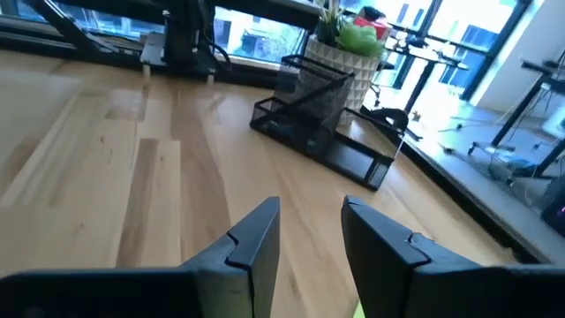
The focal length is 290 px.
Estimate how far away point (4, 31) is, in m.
0.442
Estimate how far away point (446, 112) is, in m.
4.008
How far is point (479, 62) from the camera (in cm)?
446.2
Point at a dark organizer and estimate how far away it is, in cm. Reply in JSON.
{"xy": [351, 142], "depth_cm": 45.3}
